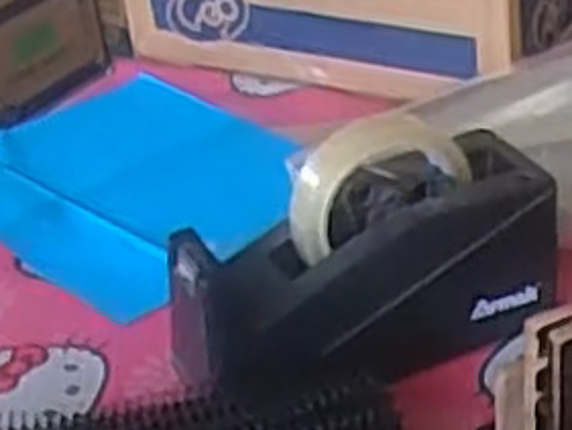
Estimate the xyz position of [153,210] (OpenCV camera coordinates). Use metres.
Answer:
(-0.087, -0.002, 0.867)

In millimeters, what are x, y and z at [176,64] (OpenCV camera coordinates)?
(-89, -124, 1076)

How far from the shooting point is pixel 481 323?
67.3cm

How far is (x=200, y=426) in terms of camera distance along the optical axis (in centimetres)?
60.9

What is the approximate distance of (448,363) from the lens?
65.2 centimetres

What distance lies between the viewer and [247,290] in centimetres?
63.6

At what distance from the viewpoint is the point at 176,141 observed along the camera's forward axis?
954 mm

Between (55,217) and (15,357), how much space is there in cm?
15.1

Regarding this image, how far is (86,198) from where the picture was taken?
2.916 ft

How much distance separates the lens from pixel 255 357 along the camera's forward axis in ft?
2.095

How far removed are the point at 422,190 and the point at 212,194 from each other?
235 mm

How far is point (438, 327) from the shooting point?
66.7 cm

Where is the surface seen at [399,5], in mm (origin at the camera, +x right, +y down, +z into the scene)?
(84, -154, 945)

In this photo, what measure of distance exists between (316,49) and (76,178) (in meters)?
0.225

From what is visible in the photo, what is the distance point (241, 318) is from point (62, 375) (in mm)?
141

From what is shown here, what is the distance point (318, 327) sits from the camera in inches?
25.44

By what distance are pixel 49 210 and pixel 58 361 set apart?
6.57 inches
